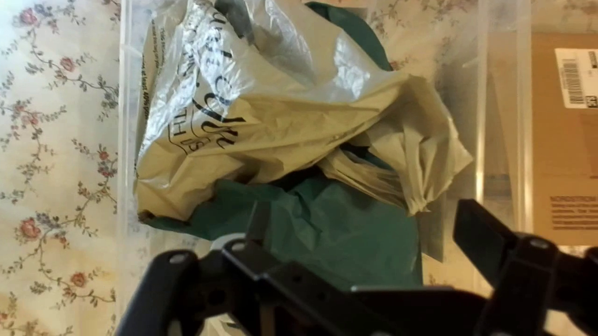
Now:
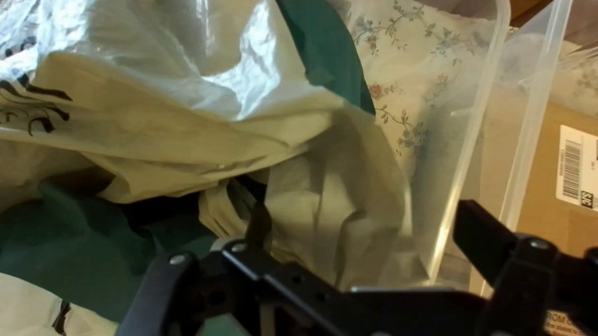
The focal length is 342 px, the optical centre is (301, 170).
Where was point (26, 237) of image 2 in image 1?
[218, 218]
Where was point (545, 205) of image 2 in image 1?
[559, 116]
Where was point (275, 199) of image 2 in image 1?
[378, 141]
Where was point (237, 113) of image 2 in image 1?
[352, 98]
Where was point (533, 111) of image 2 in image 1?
[523, 46]
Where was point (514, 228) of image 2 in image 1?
[531, 134]
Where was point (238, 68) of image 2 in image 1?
[340, 75]
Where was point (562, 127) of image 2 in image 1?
[556, 50]
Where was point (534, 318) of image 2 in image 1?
on the gripper
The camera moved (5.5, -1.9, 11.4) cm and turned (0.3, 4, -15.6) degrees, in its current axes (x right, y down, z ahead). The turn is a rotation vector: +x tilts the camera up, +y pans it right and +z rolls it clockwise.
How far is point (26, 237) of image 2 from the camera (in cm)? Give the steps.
Same point in image 1: (218, 218)
Lens distortion: small
Corrected for the turn = (218, 218) rotated by (-0.3, -4, 15.6) degrees = (182, 193)
Parallax in x = 182 - 26 = 156 px
Pixels from centre = 182 - 301 = -119 px
Depth = (focal length * move right - pixels from centre * move ahead) / parallax = (342 * 5.5 - (-119) * 11.4) / 156 = (1881 - (-1356.6)) / 156 = 3237.6 / 156 = 20.8 cm
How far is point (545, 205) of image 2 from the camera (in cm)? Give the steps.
Same point in image 1: (559, 116)
Lens distortion: small
Corrected for the turn = (559, 116) rotated by (-0.3, -4, 15.6) degrees = (528, 185)
Parallax in y = 185 - 205 = -20 px
Pixels from centre = 185 - 170 = 15 px
Depth = (focal length * move down - pixels from centre * move ahead) / parallax = (342 * (-1.9) - 15 * 11.4) / (-20) = (-649.8 - 171) / (-20) = -820.8 / (-20) = 41.0 cm
